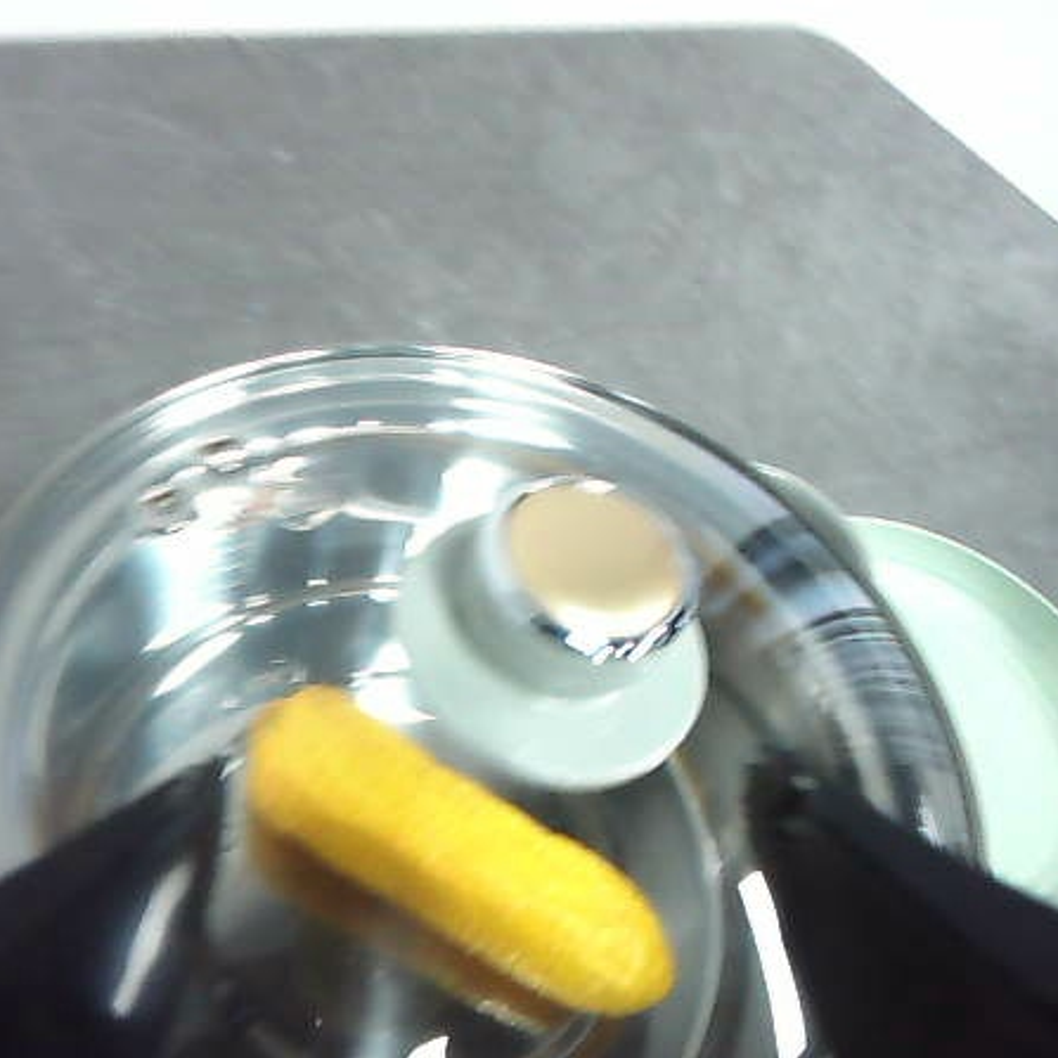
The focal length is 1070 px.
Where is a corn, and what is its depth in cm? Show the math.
Location: (413, 829)
Edges: (253, 725), (665, 990)
Size in pixels = sqrt((665 - 253)^2 + (990 - 725)^2) = 490 px
Actual size: about 13.2 cm
Distance from the camera = focal length * actual size / size in pixels = 1070 * 13.2 / 490 = 28.8 cm
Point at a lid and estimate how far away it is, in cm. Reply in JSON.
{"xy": [218, 557], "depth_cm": 30.2}
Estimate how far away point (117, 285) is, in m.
0.516
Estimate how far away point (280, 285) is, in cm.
54.9
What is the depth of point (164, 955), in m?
0.112
